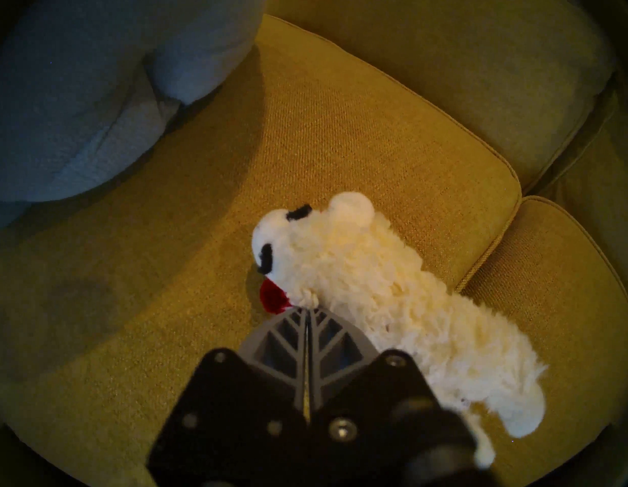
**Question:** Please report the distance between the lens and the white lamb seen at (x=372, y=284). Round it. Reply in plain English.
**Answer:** Estimated at 11 centimetres.

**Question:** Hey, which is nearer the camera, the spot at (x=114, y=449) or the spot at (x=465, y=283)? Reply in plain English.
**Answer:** Pretty sure it's the spot at (x=114, y=449).

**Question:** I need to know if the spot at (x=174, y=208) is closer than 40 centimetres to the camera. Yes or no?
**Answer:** Yes

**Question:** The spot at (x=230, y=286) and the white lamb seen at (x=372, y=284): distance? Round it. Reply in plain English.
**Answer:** Around 9 centimetres.

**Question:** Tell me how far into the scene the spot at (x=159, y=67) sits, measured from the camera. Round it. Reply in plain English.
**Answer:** I'd say 12 centimetres.

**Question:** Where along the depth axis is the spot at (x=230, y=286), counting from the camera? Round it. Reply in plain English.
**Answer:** Roughly 16 centimetres.

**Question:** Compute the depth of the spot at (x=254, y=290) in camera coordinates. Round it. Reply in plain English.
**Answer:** 16 centimetres or so.

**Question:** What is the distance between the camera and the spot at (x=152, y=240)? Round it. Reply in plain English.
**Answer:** I'd estimate 16 centimetres.

